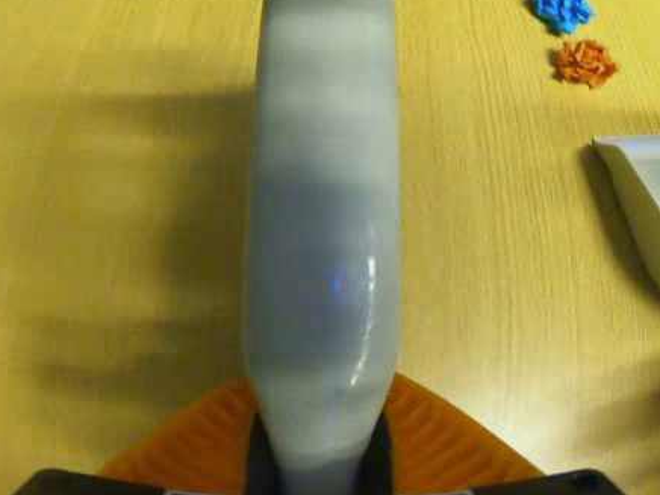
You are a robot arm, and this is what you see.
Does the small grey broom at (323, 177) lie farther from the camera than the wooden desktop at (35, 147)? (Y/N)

N

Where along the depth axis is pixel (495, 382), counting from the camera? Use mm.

205 mm

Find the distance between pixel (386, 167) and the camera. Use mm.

112 mm

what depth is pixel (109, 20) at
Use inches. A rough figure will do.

10 in

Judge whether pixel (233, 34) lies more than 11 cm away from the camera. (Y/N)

Y

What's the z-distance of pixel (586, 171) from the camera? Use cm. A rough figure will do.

24 cm

